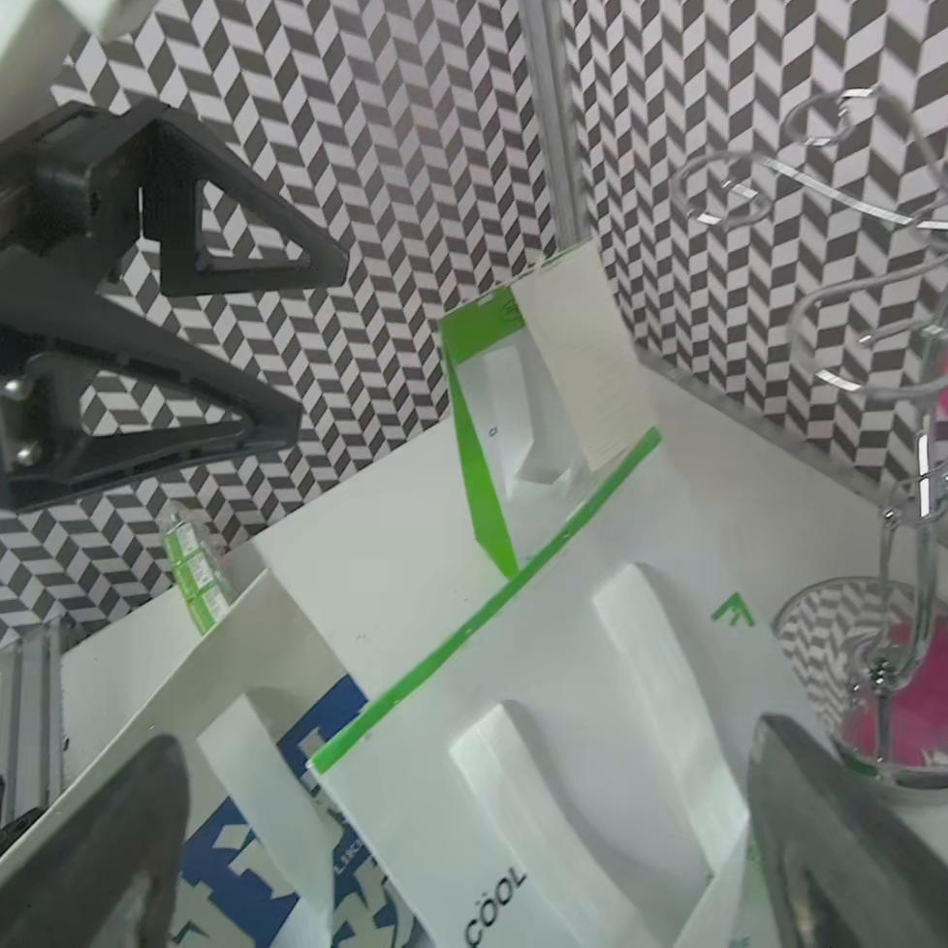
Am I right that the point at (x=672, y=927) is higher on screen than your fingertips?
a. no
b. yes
a
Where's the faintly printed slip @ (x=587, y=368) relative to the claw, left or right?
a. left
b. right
b
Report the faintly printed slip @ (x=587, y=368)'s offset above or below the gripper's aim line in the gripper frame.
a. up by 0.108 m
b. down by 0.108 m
b
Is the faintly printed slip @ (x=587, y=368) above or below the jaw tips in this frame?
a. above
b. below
a
